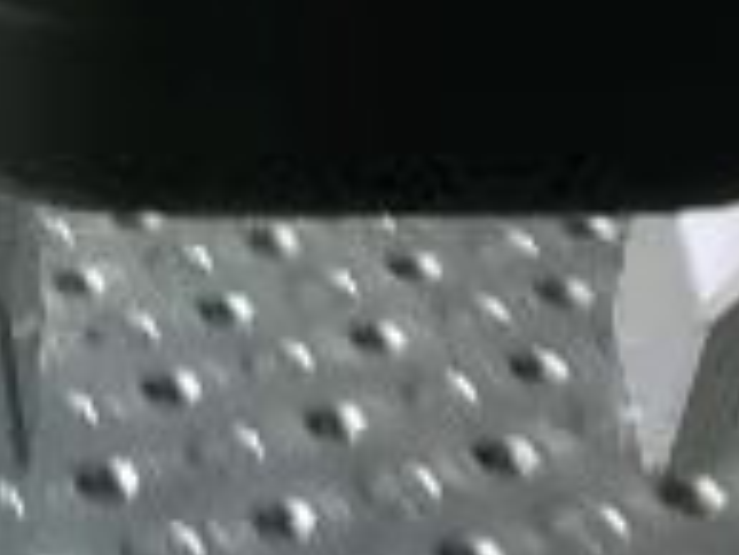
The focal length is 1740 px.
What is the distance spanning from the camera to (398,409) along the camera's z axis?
0.663ft

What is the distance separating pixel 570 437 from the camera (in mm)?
200

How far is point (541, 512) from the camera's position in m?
0.187

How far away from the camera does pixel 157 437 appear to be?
0.636ft

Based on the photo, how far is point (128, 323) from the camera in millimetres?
216

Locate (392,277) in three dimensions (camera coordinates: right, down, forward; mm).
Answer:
(3, 0, 230)

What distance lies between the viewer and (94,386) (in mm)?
202

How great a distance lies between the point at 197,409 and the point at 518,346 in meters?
0.043

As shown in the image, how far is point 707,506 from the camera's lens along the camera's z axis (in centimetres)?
19.3

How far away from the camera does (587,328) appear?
221 millimetres

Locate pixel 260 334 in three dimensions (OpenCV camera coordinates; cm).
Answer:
(-1.3, 0.7, 21.5)

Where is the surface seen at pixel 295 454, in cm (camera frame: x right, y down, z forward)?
(-0.8, 2.0, 19.3)

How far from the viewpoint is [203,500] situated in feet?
0.602

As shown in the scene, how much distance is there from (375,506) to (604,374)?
0.041 metres
